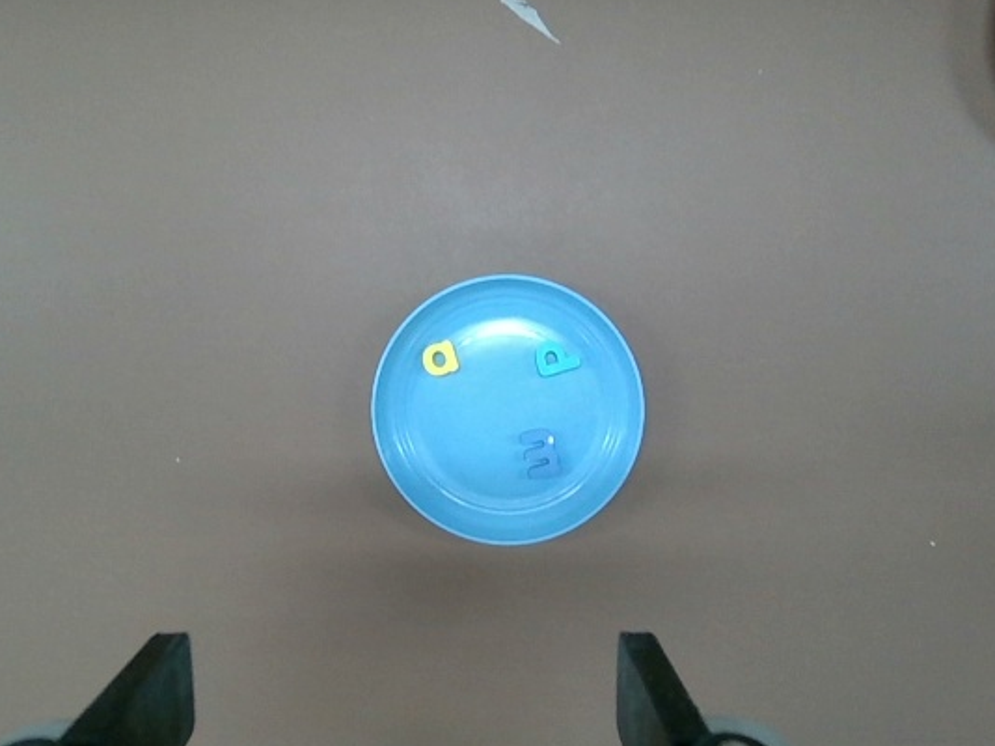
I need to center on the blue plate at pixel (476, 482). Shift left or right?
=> Confirmed: right.
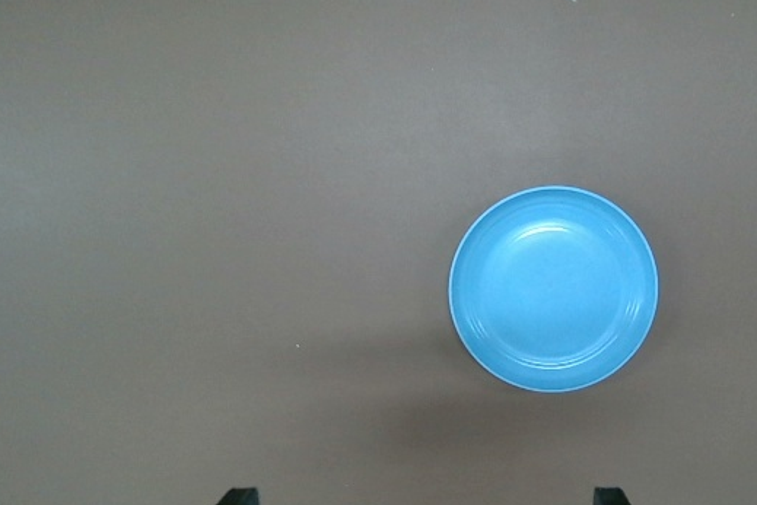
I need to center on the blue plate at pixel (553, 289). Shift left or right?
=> Confirmed: right.
